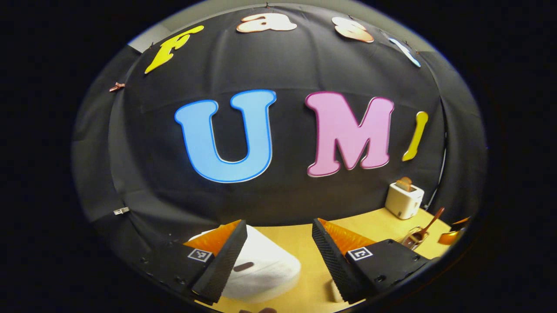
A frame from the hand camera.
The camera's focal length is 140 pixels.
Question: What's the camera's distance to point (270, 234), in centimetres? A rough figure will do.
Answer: Roughly 56cm from the viewpoint.

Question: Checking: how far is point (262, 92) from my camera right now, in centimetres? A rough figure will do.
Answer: Its depth is about 35cm.

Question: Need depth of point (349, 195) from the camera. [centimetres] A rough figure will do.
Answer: About 51cm from the camera.

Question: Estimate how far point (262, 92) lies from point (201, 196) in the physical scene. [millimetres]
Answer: Somewhere around 472mm.

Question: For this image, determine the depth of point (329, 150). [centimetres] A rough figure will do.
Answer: 41cm, roughly.

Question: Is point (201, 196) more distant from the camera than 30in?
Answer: No

